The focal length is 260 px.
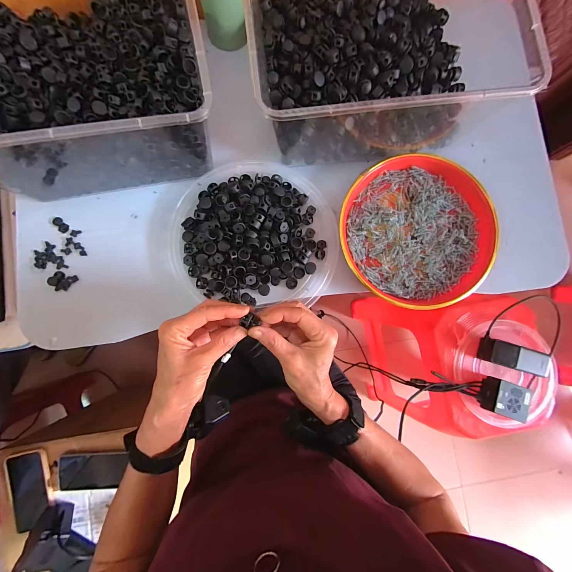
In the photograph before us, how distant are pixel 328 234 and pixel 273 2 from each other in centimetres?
34.4

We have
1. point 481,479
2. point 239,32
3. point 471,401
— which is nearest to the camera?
point 239,32

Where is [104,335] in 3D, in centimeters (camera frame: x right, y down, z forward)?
(-25.2, 6.9, 36.1)

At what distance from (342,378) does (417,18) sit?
57.3 centimetres

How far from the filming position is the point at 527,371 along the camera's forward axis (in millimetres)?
584

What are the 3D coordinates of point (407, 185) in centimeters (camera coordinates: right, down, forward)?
(18.3, -15.1, 39.3)

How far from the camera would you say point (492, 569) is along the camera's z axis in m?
0.21

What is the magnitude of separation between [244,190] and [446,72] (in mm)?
318

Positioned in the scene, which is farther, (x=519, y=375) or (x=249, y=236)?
(x=519, y=375)

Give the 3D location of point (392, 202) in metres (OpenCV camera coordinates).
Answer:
(0.160, -0.125, 0.391)

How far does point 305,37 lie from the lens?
1.145 feet

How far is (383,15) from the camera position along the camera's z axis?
36.0 centimetres

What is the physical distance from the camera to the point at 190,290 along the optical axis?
36.1cm

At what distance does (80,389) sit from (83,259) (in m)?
0.85

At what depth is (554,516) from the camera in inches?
44.06

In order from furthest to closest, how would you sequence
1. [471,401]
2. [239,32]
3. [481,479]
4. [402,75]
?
1. [481,479]
2. [471,401]
3. [239,32]
4. [402,75]

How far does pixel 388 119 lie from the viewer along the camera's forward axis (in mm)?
350

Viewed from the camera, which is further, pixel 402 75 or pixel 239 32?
pixel 239 32

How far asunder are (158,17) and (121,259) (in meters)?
0.32

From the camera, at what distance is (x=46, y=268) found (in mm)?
354

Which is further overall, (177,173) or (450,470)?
(450,470)

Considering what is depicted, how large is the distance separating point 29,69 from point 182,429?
1.583 ft

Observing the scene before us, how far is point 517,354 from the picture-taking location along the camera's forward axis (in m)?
0.56
